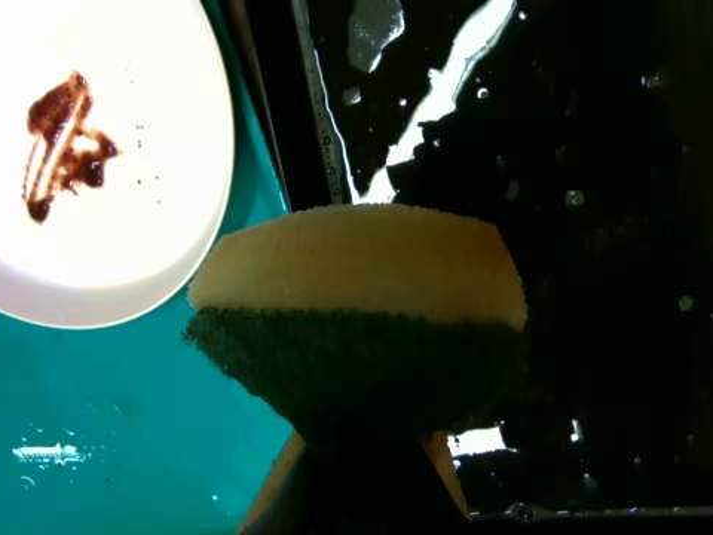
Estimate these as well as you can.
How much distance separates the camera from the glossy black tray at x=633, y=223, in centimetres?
The depth is 17.7 cm.
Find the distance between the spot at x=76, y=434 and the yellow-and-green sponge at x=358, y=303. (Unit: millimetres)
It comes to 260 mm.
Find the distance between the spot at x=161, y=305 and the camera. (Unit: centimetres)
Estimated at 23.2 cm.
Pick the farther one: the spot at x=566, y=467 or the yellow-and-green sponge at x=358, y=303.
The spot at x=566, y=467 is further away.
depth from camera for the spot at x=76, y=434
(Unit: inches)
Around 10.4 in.
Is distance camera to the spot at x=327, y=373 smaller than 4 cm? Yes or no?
No.
